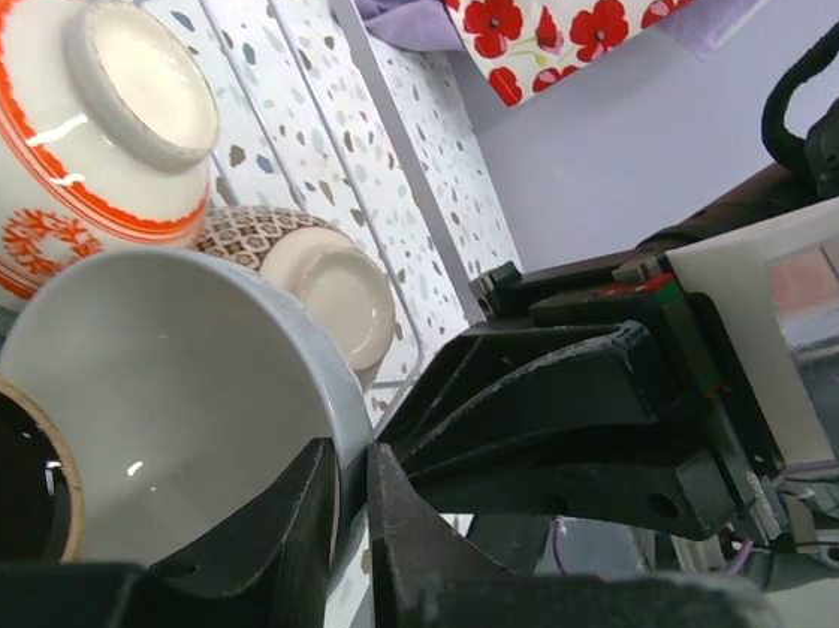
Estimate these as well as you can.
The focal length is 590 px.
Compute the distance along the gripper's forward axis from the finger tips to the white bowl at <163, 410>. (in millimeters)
24 millimeters
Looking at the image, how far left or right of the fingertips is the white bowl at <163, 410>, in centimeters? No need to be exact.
left 6 centimeters
